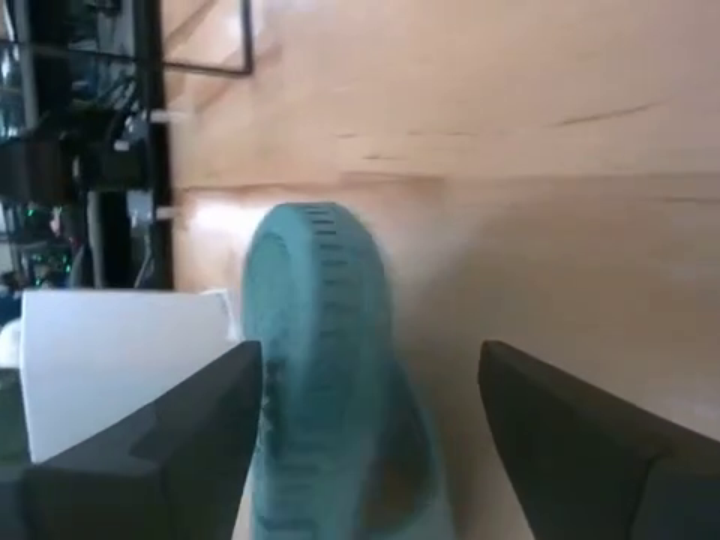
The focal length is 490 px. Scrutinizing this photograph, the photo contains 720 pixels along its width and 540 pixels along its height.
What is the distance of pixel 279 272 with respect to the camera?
4.46 inches

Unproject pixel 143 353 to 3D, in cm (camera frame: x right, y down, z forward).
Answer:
(-12.5, 4.8, 27.3)

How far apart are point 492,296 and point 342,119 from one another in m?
0.118

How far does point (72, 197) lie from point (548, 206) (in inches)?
21.08

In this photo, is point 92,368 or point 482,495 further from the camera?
point 92,368

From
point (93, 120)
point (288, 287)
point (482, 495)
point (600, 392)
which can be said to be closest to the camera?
point (600, 392)

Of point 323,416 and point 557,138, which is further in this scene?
point 557,138

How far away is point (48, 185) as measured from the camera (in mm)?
489

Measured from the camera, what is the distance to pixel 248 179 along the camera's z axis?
348 millimetres

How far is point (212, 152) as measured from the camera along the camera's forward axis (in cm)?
42.3

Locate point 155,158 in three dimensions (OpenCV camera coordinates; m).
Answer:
(-0.241, -0.131, 0.558)

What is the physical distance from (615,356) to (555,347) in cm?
1.7

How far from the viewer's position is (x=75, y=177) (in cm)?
51.9

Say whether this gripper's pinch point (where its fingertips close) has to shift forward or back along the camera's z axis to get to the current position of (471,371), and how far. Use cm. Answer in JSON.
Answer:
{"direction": "forward", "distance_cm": 5.9}

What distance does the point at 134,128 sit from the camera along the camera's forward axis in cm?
56.8

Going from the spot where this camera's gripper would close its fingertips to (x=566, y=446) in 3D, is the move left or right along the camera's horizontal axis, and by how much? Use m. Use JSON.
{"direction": "right", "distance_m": 0.028}

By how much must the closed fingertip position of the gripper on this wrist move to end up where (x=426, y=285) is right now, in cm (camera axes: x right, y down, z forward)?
(2.1, -1.4, 7.6)

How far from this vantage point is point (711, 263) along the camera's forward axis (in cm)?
10.5

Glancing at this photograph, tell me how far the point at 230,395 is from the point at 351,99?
0.568ft

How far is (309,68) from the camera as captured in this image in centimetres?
25.4

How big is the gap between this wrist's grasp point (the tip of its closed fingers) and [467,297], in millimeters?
67

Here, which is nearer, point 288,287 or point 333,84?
point 288,287

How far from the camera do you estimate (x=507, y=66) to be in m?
0.146

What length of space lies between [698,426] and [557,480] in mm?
51

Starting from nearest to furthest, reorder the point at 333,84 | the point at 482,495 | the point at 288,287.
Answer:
the point at 288,287
the point at 482,495
the point at 333,84

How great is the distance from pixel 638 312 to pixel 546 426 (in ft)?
0.173

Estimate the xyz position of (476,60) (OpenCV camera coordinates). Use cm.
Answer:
(3.6, -6.6, 15.6)
